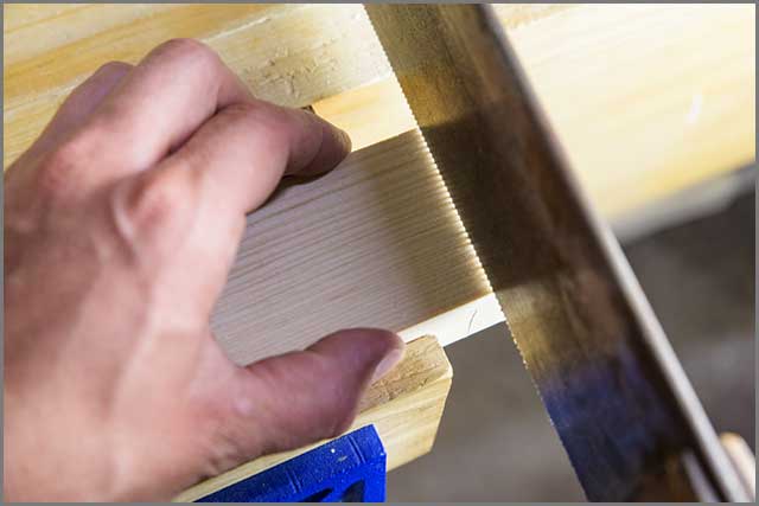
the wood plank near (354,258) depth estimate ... 452 millimetres
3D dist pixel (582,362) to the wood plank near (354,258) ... 102 millimetres
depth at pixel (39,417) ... 370 millimetres
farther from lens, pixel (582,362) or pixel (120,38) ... pixel (120,38)
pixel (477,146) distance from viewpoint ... 419 millimetres
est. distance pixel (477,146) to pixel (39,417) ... 154 millimetres
